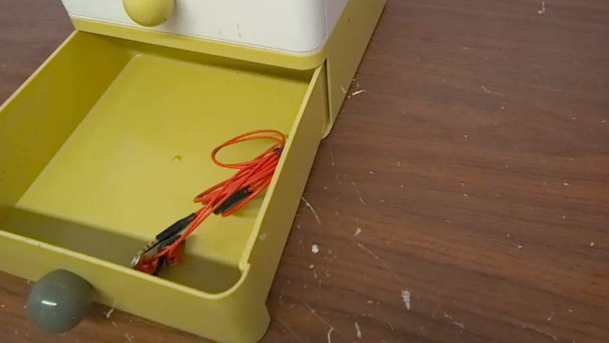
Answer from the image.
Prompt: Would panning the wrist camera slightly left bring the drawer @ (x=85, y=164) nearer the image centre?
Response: yes

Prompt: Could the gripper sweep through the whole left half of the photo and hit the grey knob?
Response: yes

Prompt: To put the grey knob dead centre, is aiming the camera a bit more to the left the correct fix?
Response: yes

